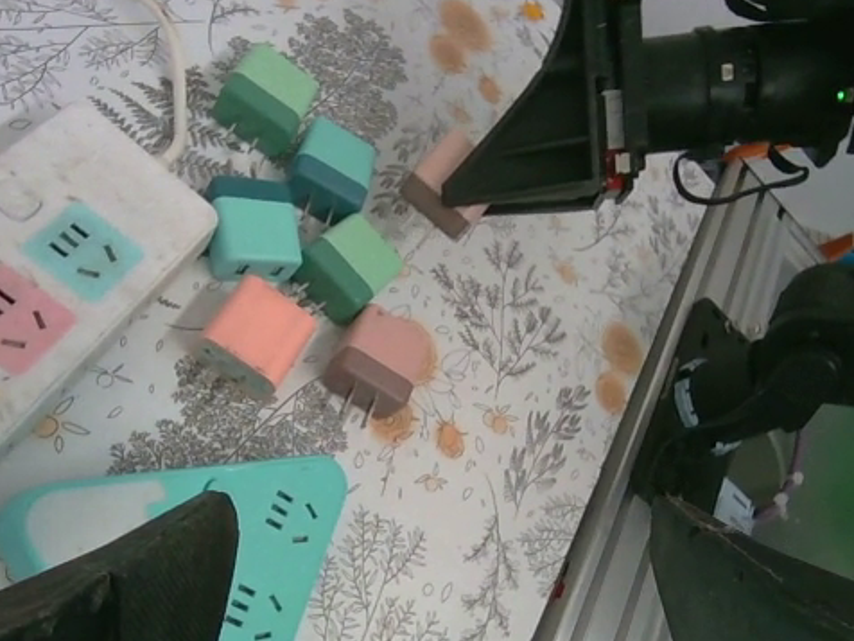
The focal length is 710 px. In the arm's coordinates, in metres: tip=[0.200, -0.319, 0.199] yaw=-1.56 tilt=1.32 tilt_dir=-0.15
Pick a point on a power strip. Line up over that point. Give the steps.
Power strip: at (4, 284)
Where the gripper would land: (216, 612)
Gap right in the picture: about -0.105 m
Gap up in the picture: about 0.109 m
Picture right, in the arm's axes = (cos(yaw), sin(yaw)) = (cos(-1.56), sin(-1.56)) = (0.011, -1.000)
Picture up, in the arm's axes = (-sin(yaw), cos(yaw)) = (1.000, 0.011)
Move = gap right * picture right + gap up * picture up = -0.105 * (0.011, -1.000) + 0.109 * (1.000, 0.011) = (0.108, 0.106) m
Target = tip + move = (0.200, -0.319) + (0.108, 0.106) = (0.308, -0.213) m
Distance to move = sqrt(0.108^2 + 0.106^2) = 0.151 m
Already lined up (within 0.02 m)? 0.151 >= 0.02, so no
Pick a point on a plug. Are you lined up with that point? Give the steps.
Plug: at (259, 333)
Where the gripper would land: (216, 612)
Gap right in the picture: about -0.004 m
Gap up in the picture: about 0.120 m
Picture right, in the arm's axes = (cos(yaw), sin(yaw)) = (cos(-1.56), sin(-1.56)) = (0.011, -1.000)
Picture up, in the arm's axes = (-sin(yaw), cos(yaw)) = (1.000, 0.011)
Move = gap right * picture right + gap up * picture up = -0.004 * (0.011, -1.000) + 0.120 * (1.000, 0.011) = (0.120, 0.005) m
Target = tip + move = (0.200, -0.319) + (0.120, 0.005) = (0.320, -0.314) m
Distance to move = sqrt(0.120^2 + 0.005^2) = 0.120 m
Lined up (within 0.02 m)? 0.120 >= 0.02, so no
